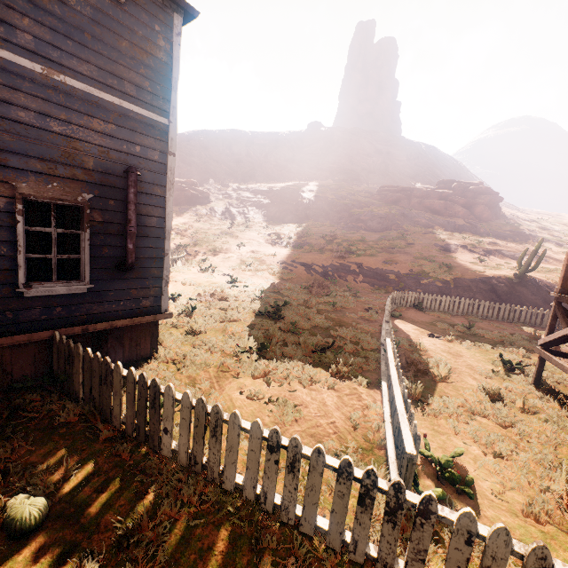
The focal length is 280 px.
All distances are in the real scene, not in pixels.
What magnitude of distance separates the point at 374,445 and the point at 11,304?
606 cm

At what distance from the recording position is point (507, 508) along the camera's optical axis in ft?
11.9

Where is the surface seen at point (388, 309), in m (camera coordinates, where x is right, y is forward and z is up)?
(3.80, 10.34, -0.92)

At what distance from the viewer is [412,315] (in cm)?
1359

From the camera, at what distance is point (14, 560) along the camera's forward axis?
2.58 metres

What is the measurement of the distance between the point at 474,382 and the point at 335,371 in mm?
3657

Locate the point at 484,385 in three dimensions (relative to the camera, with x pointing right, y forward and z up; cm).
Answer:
(460, 652, -233)

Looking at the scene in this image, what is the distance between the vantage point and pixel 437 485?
12.8ft

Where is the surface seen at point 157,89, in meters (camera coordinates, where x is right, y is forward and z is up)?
(-2.43, 5.46, 3.75)

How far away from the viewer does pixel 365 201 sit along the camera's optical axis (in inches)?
1699

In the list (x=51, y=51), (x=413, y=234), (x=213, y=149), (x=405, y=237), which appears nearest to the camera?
(x=51, y=51)

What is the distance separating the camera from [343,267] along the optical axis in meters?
22.8

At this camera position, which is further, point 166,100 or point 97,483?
point 166,100

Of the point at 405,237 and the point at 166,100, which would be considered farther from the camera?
the point at 405,237

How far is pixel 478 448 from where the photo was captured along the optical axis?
4.66 m

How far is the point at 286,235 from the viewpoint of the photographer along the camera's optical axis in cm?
3145

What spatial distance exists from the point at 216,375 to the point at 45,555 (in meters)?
3.55

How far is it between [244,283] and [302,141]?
5863 cm

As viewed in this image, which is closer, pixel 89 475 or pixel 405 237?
pixel 89 475

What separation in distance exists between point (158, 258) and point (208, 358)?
2538 millimetres

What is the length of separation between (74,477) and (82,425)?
3.42 ft

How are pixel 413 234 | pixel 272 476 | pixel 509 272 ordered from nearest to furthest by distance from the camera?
pixel 272 476, pixel 509 272, pixel 413 234

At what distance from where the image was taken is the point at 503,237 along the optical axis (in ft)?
115
